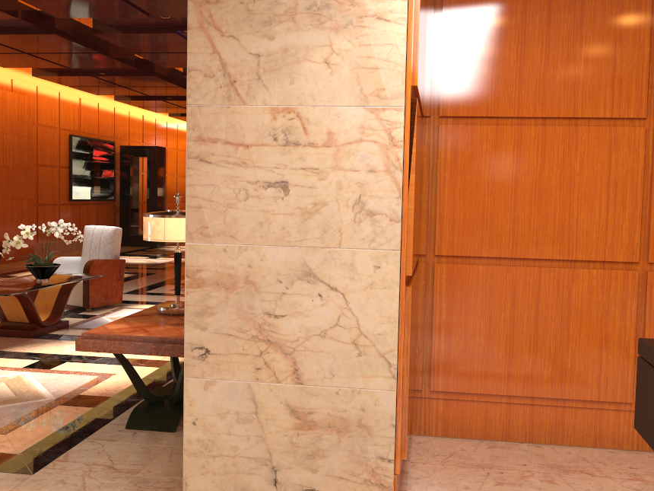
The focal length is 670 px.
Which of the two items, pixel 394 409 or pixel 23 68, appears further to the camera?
pixel 23 68

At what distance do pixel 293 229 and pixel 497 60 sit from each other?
1717 millimetres

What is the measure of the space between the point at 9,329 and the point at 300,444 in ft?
15.2

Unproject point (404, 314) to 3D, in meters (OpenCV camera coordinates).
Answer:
(0.33, 0.30, 2.88)

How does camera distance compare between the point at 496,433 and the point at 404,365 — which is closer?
the point at 404,365

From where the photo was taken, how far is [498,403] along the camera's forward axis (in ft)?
12.9

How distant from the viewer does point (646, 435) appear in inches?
51.3

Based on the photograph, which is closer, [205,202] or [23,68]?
[205,202]

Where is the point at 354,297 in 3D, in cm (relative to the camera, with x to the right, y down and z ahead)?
(12, 22, 286)

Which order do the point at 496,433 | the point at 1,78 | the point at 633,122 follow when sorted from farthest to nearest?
the point at 1,78 > the point at 496,433 > the point at 633,122

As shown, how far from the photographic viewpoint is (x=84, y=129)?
610 inches

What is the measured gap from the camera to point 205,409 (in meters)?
3.01

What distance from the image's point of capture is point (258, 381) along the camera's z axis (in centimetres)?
296

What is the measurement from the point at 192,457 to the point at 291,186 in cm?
129

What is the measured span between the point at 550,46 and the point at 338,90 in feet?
5.16

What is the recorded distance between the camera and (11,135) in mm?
12646

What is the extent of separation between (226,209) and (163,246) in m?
14.7

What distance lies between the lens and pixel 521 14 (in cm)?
372

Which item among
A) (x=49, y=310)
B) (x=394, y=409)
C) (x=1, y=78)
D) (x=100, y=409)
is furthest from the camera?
(x=1, y=78)

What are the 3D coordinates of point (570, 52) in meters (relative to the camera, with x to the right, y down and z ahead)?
(1.36, -1.08, 3.69)

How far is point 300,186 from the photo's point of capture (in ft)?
9.40

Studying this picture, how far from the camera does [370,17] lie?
277 centimetres

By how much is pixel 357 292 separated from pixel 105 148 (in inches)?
581
